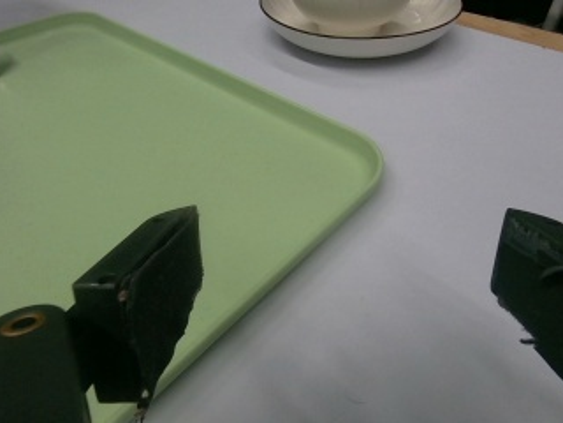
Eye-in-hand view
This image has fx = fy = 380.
In the depth comparison of the spot at pixel column 294, row 192 and the saucer seen at column 359, row 36, the closer one is the spot at pixel column 294, row 192.
The camera sees the bare tabletop seen at column 482, row 133 at a depth of 24.4cm.
As far as I can tell, the spot at pixel column 291, row 221 is 19.9cm from the camera.
A straight line from the spot at pixel column 294, row 192 to the bare tabletop seen at column 482, row 133 would be 13.6cm long.
Looking at the spot at pixel column 393, row 117 and the spot at pixel column 275, row 191, the one further back is the spot at pixel column 393, row 117.
